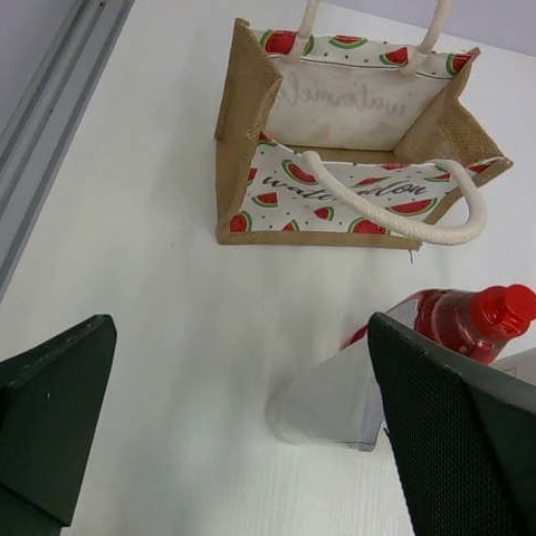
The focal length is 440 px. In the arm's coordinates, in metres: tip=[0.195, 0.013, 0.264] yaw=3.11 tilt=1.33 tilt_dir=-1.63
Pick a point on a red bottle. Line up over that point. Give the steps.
Red bottle: at (472, 324)
Going straight down, the gripper lands at: (198, 419)
Offset right in the image ≈ 0.145 m
Offset up in the image ≈ 0.033 m
Image right, in the arm's axes = (cos(yaw), sin(yaw)) = (cos(3.11), sin(3.11)) = (-1.000, 0.032)
Image up, in the arm's axes = (-sin(yaw), cos(yaw)) = (-0.032, -1.000)
Move = offset right · image right + offset up · image up = 0.145 · (-1.000, 0.032) + 0.033 · (-0.032, -1.000) = (-0.146, -0.028) m
New position = tip + move = (0.195, 0.013) + (-0.146, -0.028) = (0.049, -0.015) m
Length of the move = √((-0.146)² + (-0.028)²) = 0.149 m
Lined up to begin with (within 0.02 m)? 0.149 ≥ 0.02, so no
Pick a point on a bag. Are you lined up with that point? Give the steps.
Bag: at (279, 195)
Going straight down, the gripper lands at: (198, 419)
Offset right in the image ≈ 0.063 m
Offset up in the image ≈ 0.192 m
Image right, in the arm's axes = (cos(yaw), sin(yaw)) = (cos(3.11), sin(3.11)) = (-1.000, 0.032)
Image up, in the arm's axes = (-sin(yaw), cos(yaw)) = (-0.032, -1.000)
Move = offset right · image right + offset up · image up = 0.063 · (-1.000, 0.032) + 0.192 · (-0.032, -1.000) = (-0.069, -0.190) m
New position = tip + move = (0.195, 0.013) + (-0.069, -0.190) = (0.126, -0.177) m
Length of the move = √((-0.069)² + (-0.190)²) = 0.202 m
Lined up (within 0.02 m)? 0.202 ≥ 0.02, so no
